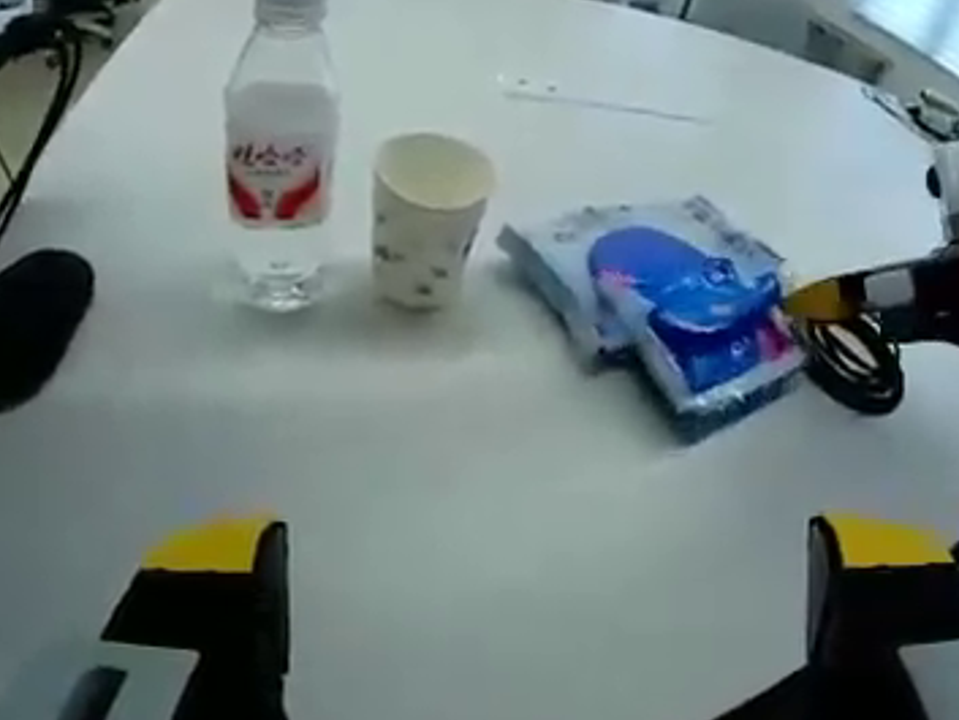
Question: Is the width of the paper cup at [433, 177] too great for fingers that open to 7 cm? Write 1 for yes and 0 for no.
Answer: 0

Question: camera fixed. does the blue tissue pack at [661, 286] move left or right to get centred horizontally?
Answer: left

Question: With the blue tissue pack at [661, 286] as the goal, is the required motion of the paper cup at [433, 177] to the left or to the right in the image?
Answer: right

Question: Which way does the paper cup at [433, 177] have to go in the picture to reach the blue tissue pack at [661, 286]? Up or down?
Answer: down

